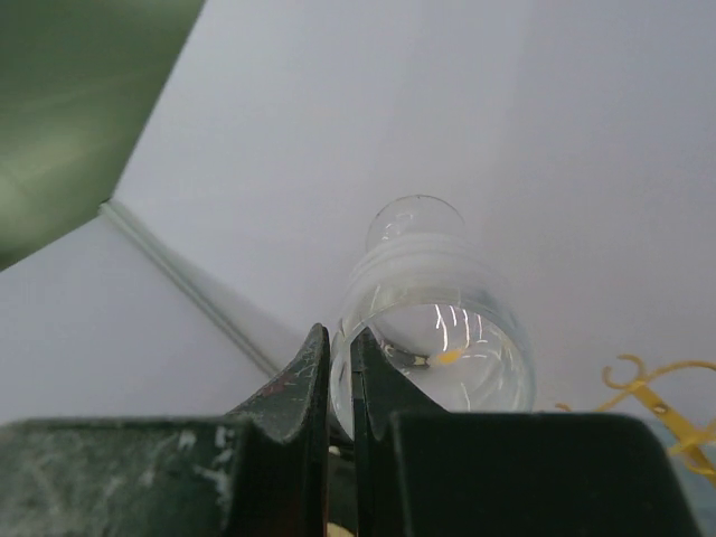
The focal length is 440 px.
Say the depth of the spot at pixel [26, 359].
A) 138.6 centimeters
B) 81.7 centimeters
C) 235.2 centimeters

B

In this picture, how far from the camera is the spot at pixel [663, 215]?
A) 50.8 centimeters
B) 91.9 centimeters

A

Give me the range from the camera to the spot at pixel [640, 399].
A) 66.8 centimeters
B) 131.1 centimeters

A

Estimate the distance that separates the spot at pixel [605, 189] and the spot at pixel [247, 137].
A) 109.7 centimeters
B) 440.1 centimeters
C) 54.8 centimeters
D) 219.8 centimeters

C

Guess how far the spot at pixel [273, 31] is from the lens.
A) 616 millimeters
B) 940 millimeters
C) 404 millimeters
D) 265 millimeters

A

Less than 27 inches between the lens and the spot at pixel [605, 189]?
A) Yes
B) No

A

